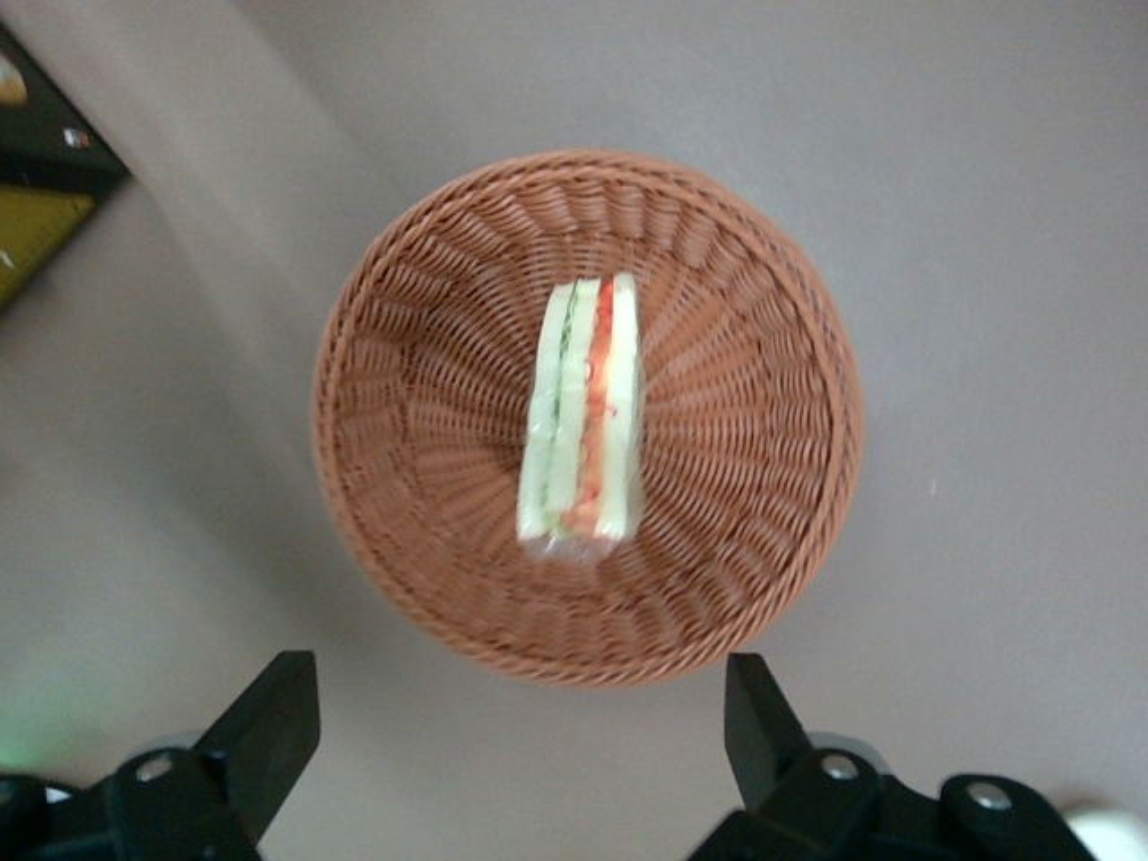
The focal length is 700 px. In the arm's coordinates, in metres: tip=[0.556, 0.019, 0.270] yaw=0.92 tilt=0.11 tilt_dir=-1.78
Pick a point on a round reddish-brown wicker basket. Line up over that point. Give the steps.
Round reddish-brown wicker basket: at (750, 452)
Where the gripper would land: (582, 489)
Offset right in the image ≈ 0.087 m
Offset up in the image ≈ -0.009 m (measured parallel to the ground, though from here the point appears above the landing spot)
Image right, in the arm's axes = (cos(yaw), sin(yaw)) = (cos(0.92), sin(0.92)) = (0.606, 0.796)
Image up, in the arm's axes = (-sin(yaw), cos(yaw)) = (-0.796, 0.606)
Move = offset right × image right + offset up × image up = 0.087 × (0.606, 0.796) + (-0.009) × (-0.796, 0.606) = (0.060, 0.064) m
Goal = tip + move = (0.556, 0.019) + (0.060, 0.064) = (0.616, 0.083) m
Length of the move = √(0.060² + 0.064²) = 0.088 m
Lined up already (within 0.02 m)? 0.088 ≥ 0.02, so no
